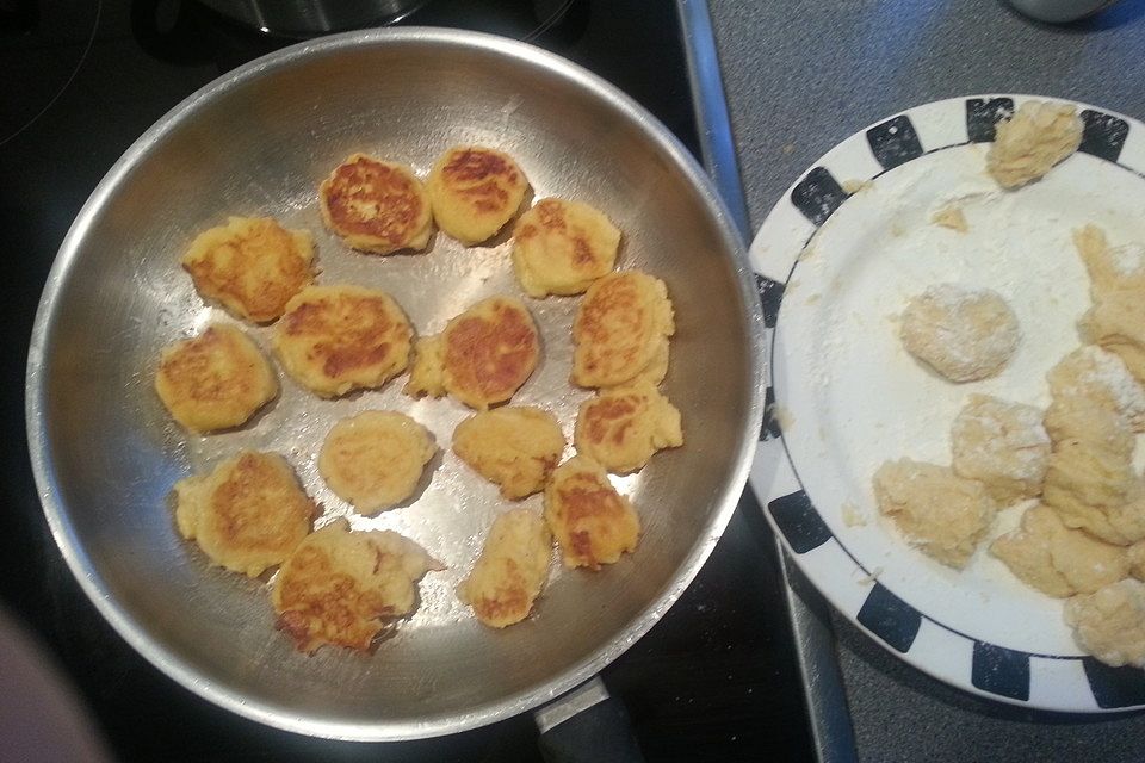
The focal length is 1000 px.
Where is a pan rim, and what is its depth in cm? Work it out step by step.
Location: (443, 719)
Edge pixels: (79, 576), (723, 206)
Apparent span = sqrt((723 - 79)**2 + (576 - 206)**2) = 743 px
Real span ~ 27.5 cm
Distance = focal length * real span / apparent span = 1000 * 27.5 / 743 = 37.0 cm
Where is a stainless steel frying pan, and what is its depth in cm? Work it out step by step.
Location: (451, 518)
Edge pixels: (81, 583), (689, 160)
Apparent span = sqrt((689 - 81)**2 + (583 - 160)**2) = 741 px
Real span ~ 30.0 cm
Distance = focal length * real span / apparent span = 1000 * 30.0 / 741 = 40.5 cm
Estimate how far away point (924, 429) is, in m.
0.405
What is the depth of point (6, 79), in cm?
43.9
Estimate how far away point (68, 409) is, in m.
0.397
